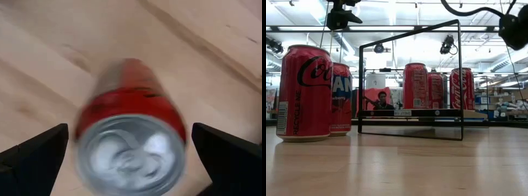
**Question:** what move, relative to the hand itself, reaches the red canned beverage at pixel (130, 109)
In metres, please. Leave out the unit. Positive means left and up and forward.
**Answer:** [0.004, 0.025, -0.026]

